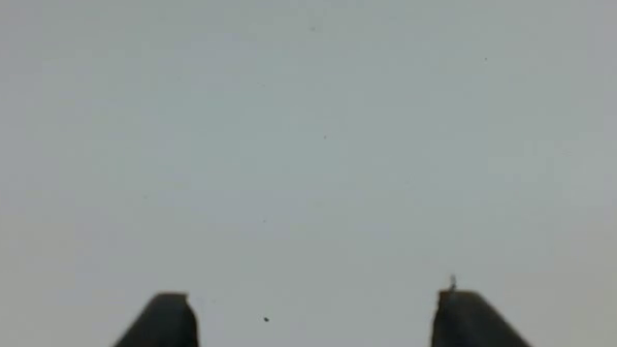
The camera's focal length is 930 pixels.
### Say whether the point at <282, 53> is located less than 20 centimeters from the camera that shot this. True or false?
false

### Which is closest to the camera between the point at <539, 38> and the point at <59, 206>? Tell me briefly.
The point at <59, 206>, I think.

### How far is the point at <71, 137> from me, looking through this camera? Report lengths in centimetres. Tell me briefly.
Somewhere near 34 centimeters.

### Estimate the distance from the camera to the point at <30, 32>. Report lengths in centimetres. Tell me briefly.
About 39 centimeters.

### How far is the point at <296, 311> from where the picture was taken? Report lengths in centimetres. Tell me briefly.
Maybe 28 centimeters.

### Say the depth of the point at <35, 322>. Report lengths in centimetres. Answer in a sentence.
Its depth is about 28 centimeters.

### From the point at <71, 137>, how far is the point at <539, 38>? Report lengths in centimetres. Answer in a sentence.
It comes to 19 centimeters.

